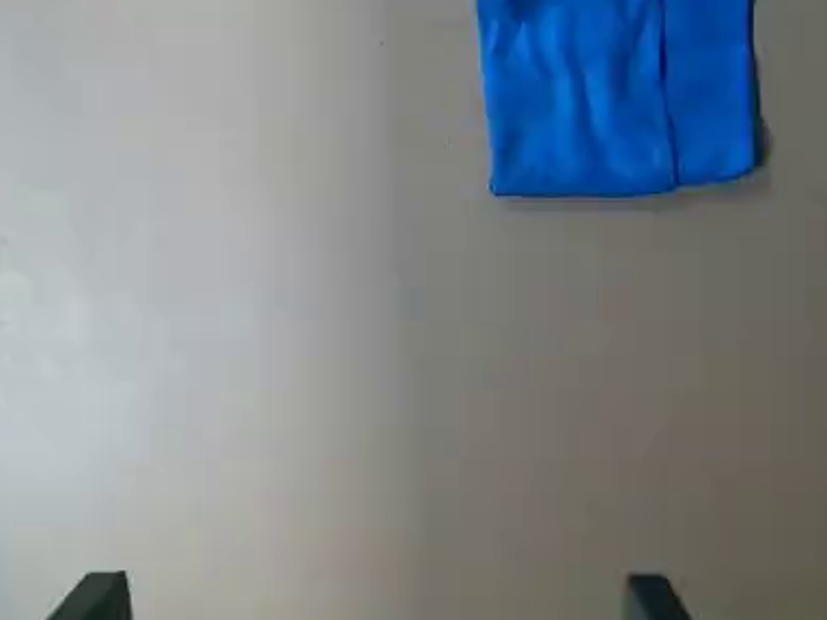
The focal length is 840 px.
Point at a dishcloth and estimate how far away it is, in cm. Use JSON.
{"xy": [623, 74], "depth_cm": 53.1}
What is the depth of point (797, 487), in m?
0.577
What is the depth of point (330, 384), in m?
0.600
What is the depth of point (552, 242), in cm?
56.4
